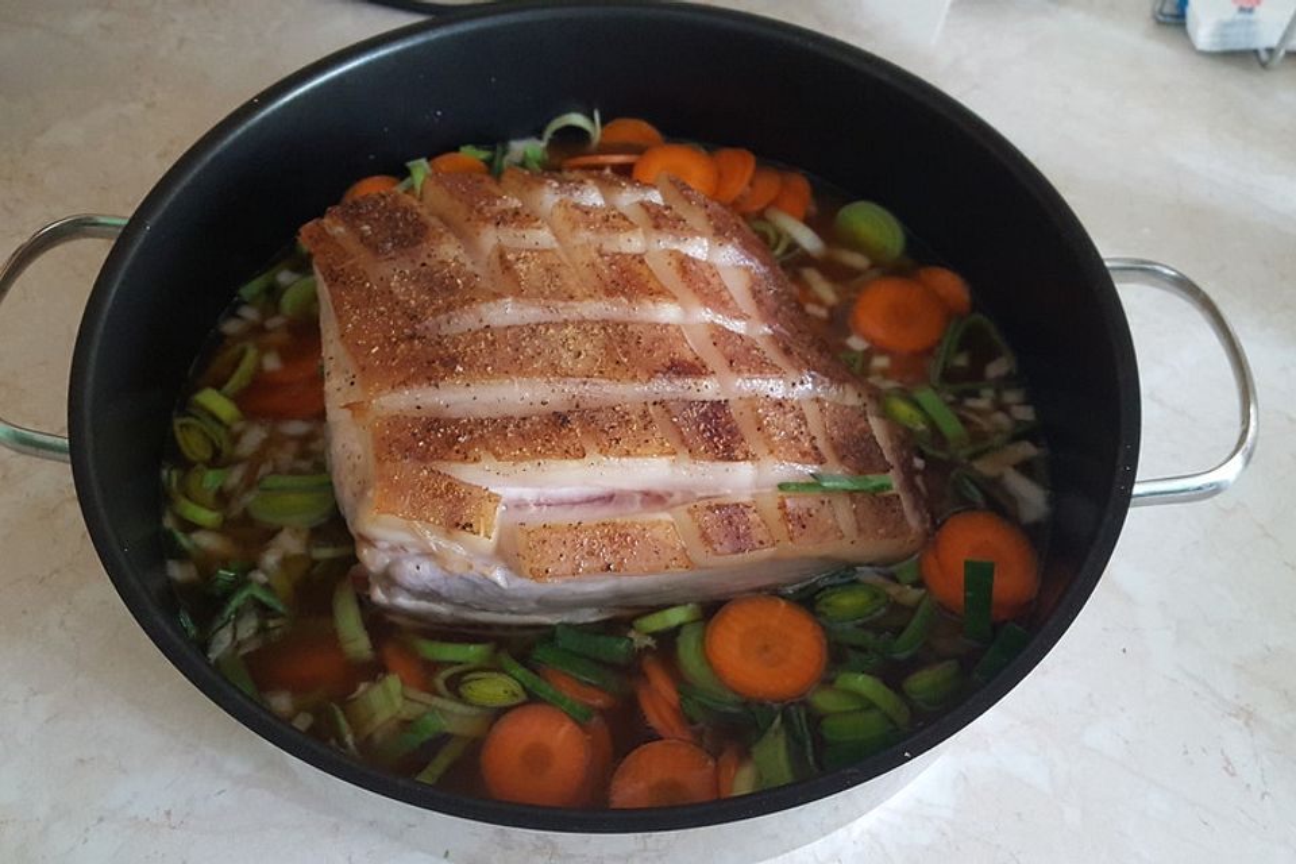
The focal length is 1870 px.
### Give me the direct distance from the pan metal handle at (1241, 380) to the browned crust on roast at (600, 548). Measure in mm.
193 mm.

### Distance of the spring onion piece at (841, 483) from the lens in mm?
561 mm.

### Estimate the camera's range to the pan metal handle at (1241, 380). Measure in mm.
545 mm.

### Let me check the distance from the carrot slice at (766, 648) to the spring onion piece at (841, 483). Measure in mm.
54 mm.

### What's the depth to the browned crust on roast at (600, 548) in mm?
541 mm.

### What's the depth to the point at (926, 465) in mm?
605 mm.

### Depth of the carrot slice at (766, 648) from the viewer in mm?
560 mm.

### please estimate depth for the point at (321, 181)
Measure in mm.
637 mm.

